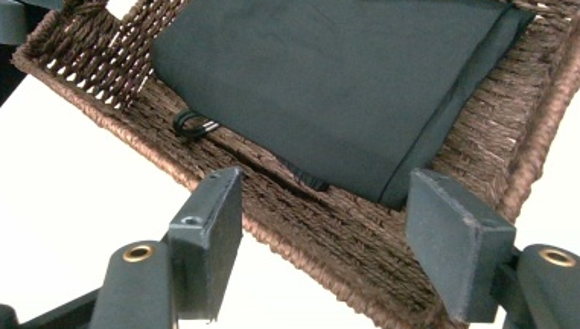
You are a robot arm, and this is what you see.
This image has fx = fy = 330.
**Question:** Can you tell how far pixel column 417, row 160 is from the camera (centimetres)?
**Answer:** 20.7 centimetres

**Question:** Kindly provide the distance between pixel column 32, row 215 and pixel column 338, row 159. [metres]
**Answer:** 0.371 metres

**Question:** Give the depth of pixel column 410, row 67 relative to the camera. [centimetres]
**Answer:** 23.3 centimetres

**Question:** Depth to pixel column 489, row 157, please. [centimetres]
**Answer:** 24.2 centimetres

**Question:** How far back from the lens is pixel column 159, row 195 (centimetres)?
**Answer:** 33.3 centimetres

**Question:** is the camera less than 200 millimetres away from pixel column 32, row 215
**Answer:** nope

